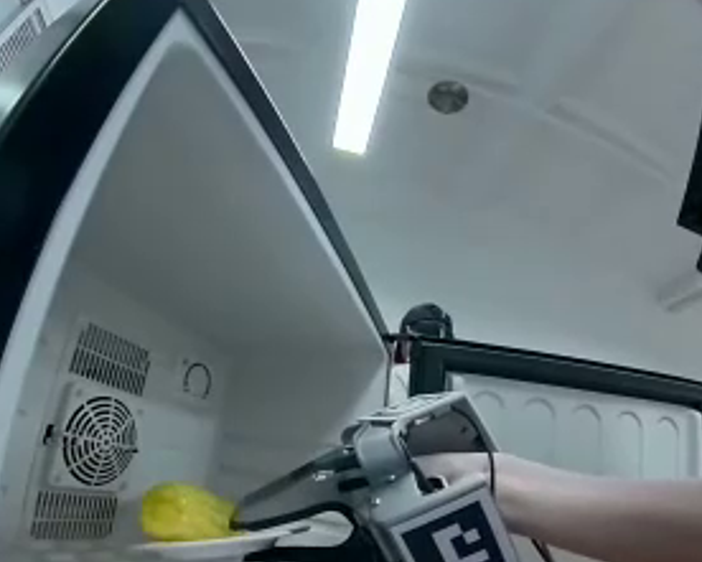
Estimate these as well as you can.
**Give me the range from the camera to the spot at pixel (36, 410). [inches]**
8.3in

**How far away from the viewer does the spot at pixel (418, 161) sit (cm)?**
305.5cm

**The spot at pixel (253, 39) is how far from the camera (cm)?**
218.2cm

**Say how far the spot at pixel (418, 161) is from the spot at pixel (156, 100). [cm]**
309.4cm

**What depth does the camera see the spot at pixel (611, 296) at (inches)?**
133.5in

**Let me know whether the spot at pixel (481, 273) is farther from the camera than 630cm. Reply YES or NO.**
NO

